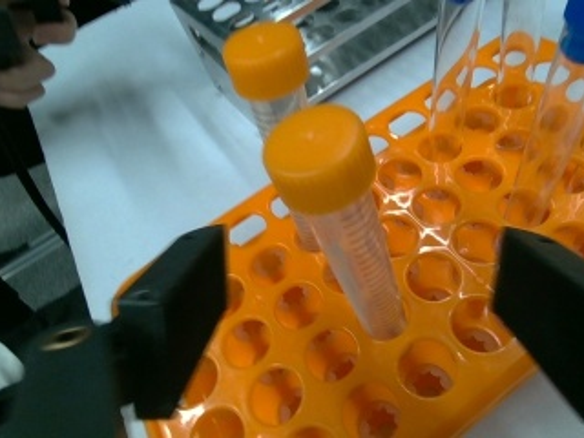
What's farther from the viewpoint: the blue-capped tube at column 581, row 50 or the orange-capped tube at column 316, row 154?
the blue-capped tube
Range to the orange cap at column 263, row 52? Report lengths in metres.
0.095 metres
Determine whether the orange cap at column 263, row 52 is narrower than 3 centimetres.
yes
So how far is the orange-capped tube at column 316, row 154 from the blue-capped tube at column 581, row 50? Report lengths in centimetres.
7.8 centimetres
